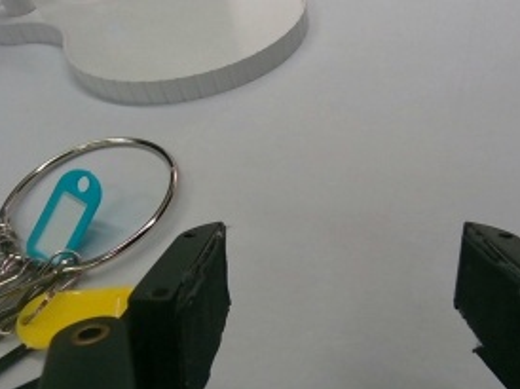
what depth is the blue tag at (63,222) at 17.8 centimeters.
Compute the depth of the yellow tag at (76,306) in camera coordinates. 15.9 centimeters.
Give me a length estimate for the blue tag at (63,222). 4.3 centimeters.
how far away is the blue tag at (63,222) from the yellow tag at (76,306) 4.1 centimeters.
